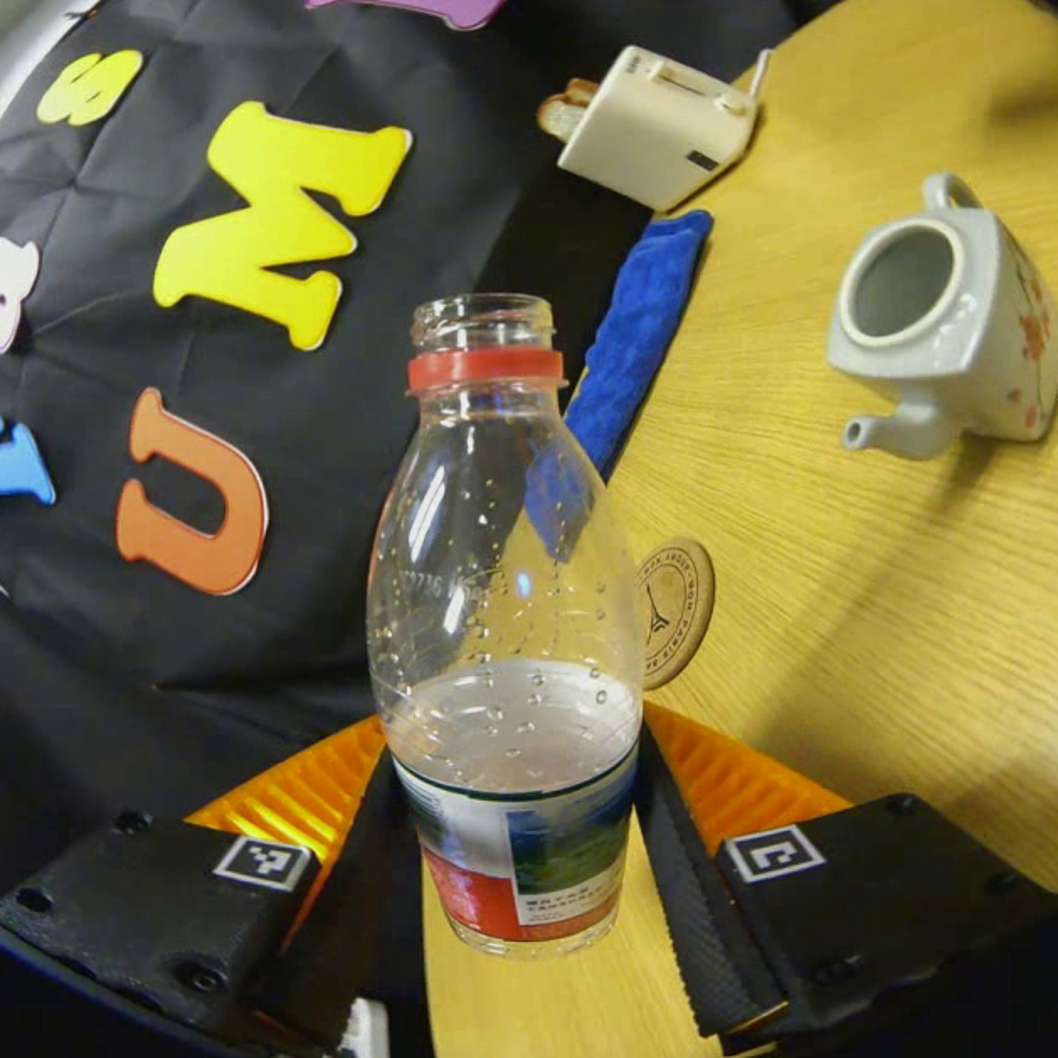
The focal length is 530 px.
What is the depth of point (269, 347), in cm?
56.1
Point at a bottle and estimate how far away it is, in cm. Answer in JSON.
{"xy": [507, 633], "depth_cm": 8.8}
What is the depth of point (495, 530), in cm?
8.9
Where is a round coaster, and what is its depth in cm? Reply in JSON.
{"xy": [687, 619], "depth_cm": 26.8}
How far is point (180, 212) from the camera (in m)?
0.494
